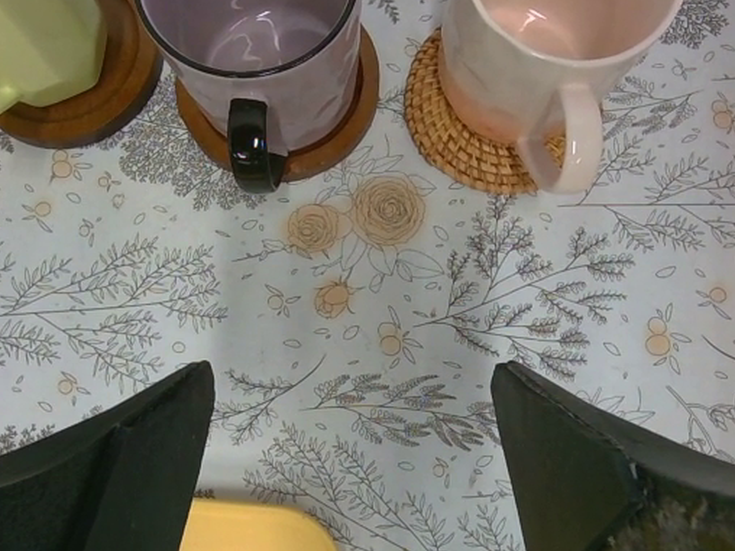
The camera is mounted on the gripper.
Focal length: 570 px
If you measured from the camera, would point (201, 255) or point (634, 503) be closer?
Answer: point (634, 503)
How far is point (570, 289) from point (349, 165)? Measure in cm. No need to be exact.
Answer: ~13 centimeters
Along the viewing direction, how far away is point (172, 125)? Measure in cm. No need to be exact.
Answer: ~31 centimeters
